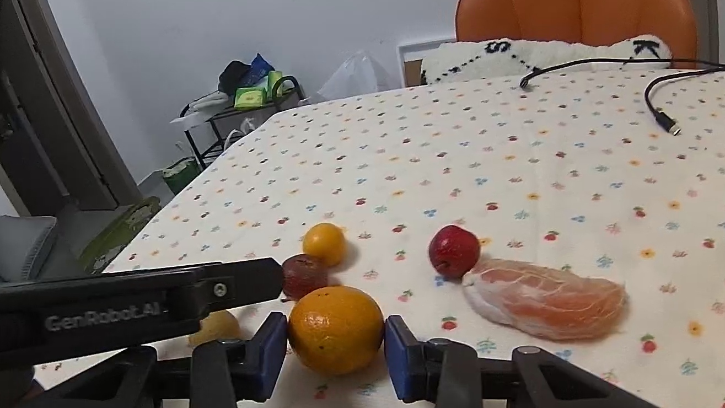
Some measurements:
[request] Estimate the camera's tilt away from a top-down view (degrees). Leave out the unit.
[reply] 59
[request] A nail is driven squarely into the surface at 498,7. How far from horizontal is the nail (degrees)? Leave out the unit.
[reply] 19
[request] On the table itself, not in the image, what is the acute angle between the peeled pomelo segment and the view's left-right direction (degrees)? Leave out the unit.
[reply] 34
